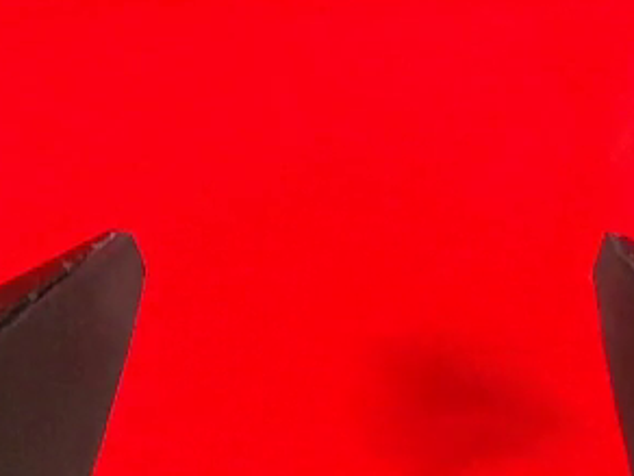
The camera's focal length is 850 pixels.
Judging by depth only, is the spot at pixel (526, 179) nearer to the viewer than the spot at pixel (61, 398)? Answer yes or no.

no

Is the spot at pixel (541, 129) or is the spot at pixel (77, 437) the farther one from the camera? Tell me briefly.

Looks like the spot at pixel (541, 129).

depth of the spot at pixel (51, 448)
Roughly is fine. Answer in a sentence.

I'd estimate 12 cm.

